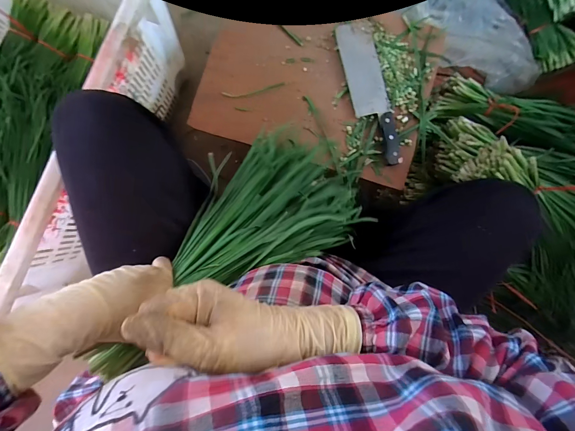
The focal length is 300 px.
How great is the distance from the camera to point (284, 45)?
0.56m

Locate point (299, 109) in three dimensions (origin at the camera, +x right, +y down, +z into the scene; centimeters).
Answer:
(2.3, -20.2, 57.0)

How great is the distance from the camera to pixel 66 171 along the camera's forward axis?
0.35 metres

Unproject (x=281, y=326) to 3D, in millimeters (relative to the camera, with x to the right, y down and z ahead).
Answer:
(-5, 81, 218)

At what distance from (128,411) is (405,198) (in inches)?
24.86

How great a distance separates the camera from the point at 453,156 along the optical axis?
0.58 metres

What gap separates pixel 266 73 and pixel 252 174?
25.5cm

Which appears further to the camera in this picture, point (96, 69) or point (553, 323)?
point (553, 323)

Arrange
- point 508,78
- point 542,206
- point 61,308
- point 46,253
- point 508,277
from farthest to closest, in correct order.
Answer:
point 508,78 > point 508,277 > point 542,206 > point 46,253 > point 61,308

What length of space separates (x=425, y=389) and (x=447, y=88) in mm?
702

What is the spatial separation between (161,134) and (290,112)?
0.837 ft

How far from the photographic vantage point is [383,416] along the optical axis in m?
0.16

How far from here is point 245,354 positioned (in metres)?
0.20

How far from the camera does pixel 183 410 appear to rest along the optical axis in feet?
0.49

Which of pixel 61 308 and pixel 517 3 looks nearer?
pixel 61 308

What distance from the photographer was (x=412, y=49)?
0.58 metres

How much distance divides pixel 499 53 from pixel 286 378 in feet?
3.00

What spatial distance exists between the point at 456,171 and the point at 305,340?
509 millimetres

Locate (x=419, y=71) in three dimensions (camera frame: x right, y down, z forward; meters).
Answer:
(0.257, -0.281, 0.582)

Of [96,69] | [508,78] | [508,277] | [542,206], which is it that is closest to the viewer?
[96,69]

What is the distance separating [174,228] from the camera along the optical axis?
1.249ft

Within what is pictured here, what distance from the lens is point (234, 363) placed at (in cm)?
19.3

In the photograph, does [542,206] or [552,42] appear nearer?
[542,206]
